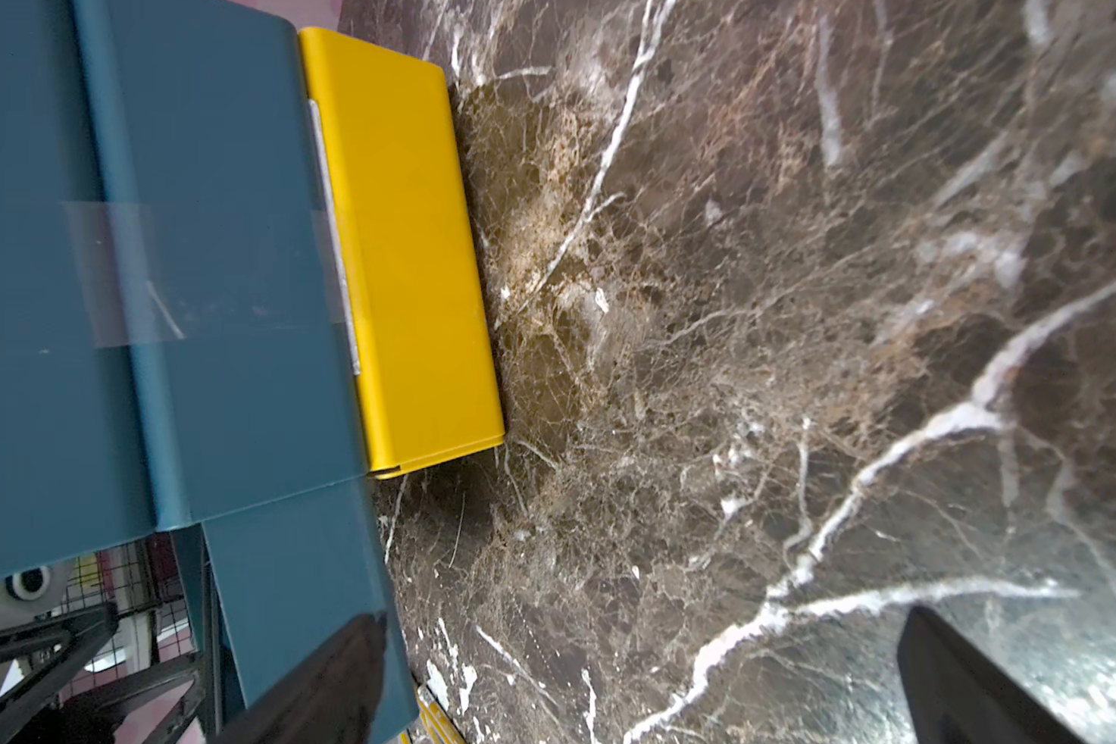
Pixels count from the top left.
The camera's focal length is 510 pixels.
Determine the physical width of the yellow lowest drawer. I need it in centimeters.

6.7

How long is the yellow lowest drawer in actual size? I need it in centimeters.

20.5

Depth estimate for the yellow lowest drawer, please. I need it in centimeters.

24.7

